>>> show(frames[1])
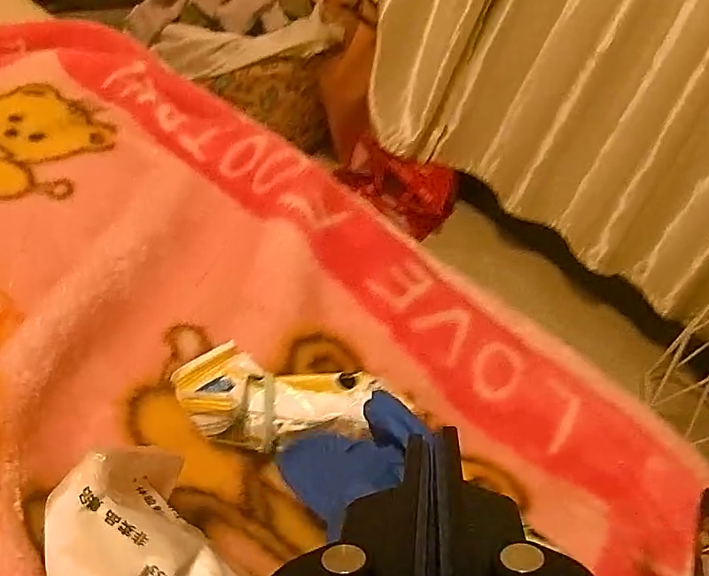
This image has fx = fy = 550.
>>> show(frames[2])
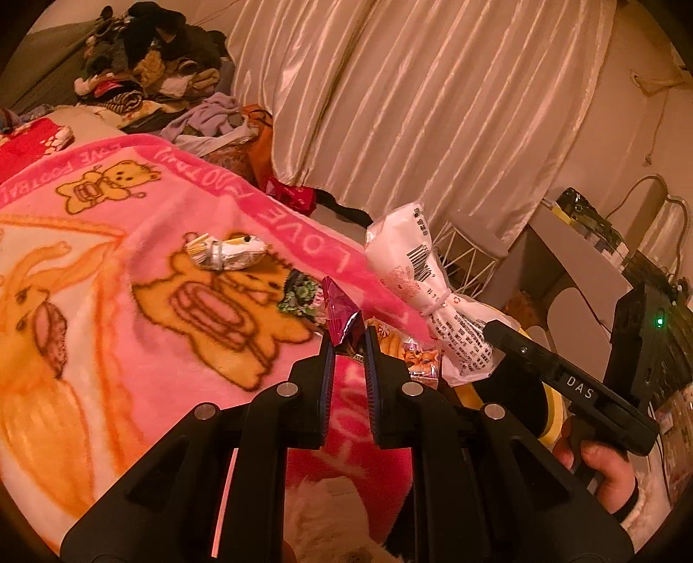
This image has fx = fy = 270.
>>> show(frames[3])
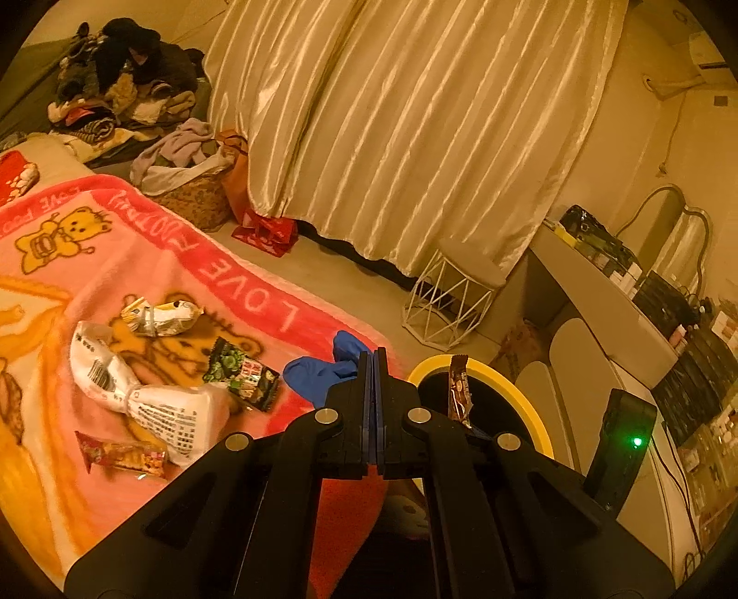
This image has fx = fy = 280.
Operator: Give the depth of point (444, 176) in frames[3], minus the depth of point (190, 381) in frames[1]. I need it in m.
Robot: 1.016 m.
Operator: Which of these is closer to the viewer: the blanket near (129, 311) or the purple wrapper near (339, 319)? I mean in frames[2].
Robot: The purple wrapper.
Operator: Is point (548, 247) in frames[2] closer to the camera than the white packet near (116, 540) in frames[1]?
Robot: No.
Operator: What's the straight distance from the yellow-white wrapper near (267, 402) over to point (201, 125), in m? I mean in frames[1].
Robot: 0.270 m.
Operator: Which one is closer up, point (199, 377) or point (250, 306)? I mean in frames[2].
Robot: Point (199, 377).
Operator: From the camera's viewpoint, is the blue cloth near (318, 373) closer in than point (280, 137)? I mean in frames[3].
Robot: Yes.
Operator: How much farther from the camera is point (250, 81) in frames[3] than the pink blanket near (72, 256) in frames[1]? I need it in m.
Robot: 0.864 m.
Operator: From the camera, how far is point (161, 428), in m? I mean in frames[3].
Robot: 0.154 m.
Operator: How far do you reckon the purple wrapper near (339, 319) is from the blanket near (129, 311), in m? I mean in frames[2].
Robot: 0.203 m.
